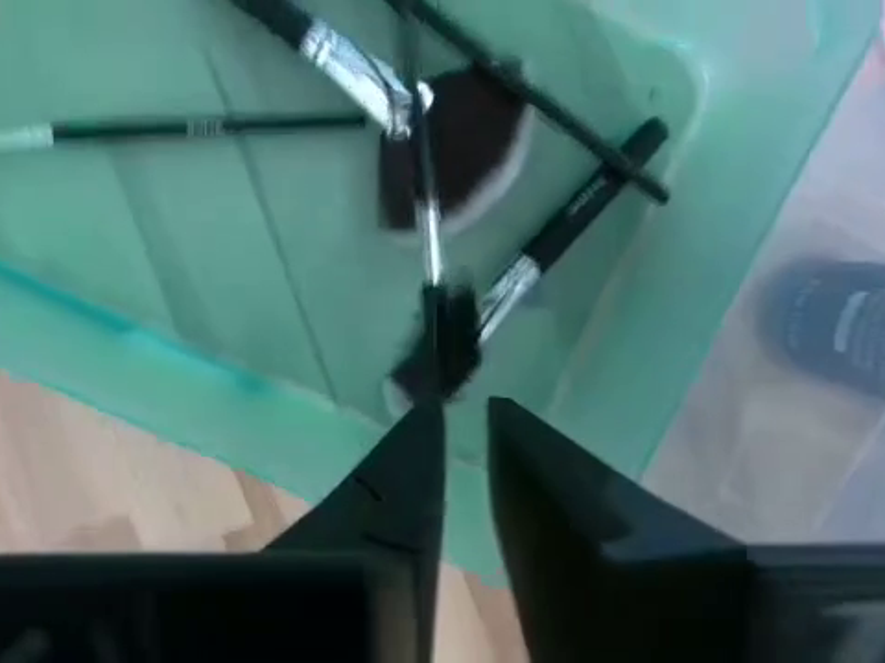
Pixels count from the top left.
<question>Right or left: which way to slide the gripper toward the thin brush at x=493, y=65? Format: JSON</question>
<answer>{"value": "right"}</answer>
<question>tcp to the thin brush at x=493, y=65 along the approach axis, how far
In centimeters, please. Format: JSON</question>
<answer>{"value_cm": 12.8}</answer>
